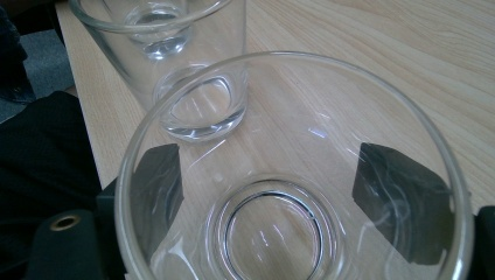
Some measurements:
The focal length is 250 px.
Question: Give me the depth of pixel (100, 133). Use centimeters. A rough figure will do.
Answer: 17

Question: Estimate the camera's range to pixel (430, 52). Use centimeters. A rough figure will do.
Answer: 19

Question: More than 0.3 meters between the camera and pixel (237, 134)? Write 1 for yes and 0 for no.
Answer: 0

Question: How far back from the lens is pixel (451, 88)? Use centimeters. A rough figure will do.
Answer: 17

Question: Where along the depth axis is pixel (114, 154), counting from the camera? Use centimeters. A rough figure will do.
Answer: 16

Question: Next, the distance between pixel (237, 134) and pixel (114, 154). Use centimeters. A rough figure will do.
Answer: 8

